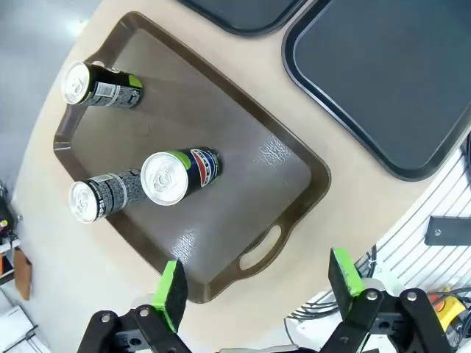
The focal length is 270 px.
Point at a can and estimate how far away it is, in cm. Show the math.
Position in the image: (172, 174)
Opposite edges: (170, 150), (191, 193)
Size in pixels = √((191 − 170)² + (193 − 150)²) = 48 px
Physical size ≈ 4.6 cm
Distance from the camera = focal length × physical size ÷ size in pixels = 270 × 4.6 ÷ 48 = 25.9 cm
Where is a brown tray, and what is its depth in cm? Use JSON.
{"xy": [274, 179], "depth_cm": 34.6}
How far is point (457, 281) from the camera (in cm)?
45.7
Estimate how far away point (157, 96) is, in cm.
35.3
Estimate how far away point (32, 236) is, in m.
0.498
